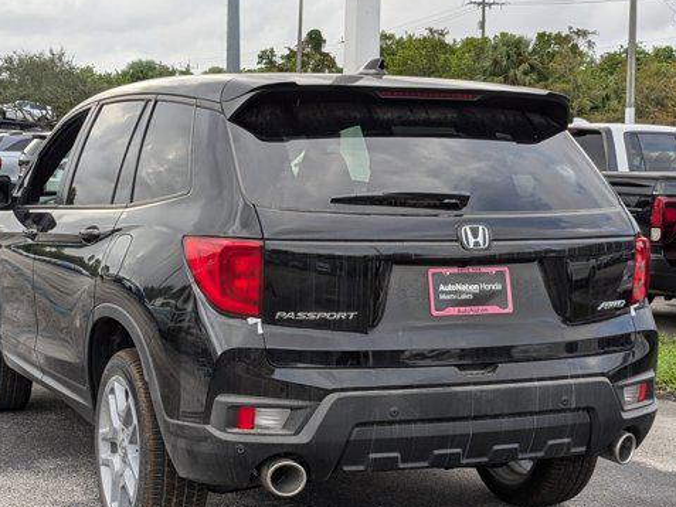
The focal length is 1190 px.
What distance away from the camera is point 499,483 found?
5242mm

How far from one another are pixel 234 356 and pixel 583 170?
64.0 inches

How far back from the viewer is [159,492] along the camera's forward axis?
4.23 metres

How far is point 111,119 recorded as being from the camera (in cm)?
533

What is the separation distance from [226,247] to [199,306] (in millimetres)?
221

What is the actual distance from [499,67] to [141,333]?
64924mm

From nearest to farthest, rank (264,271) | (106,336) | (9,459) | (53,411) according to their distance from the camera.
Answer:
(264,271)
(106,336)
(9,459)
(53,411)

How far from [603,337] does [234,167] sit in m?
1.46

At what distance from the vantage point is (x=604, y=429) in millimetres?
4240

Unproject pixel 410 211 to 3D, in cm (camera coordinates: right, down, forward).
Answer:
(25, -14, 407)

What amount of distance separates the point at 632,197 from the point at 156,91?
6.28m

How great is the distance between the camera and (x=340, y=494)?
5248 mm

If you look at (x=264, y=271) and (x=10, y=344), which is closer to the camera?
(x=264, y=271)

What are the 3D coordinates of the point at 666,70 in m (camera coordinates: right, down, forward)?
(19.62, -10.95, 71.62)

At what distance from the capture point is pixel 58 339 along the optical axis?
5.27 meters

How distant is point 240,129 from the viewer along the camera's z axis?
4.19 m

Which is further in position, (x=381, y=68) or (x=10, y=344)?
(x=10, y=344)

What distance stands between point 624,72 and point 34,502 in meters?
70.1

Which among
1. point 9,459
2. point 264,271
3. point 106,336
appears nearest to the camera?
point 264,271

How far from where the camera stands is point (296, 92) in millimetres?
4216

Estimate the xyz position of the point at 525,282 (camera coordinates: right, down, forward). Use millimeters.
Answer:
(652, 102, 4156)

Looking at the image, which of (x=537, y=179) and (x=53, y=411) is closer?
(x=537, y=179)

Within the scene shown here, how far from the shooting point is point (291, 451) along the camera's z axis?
3.83 m
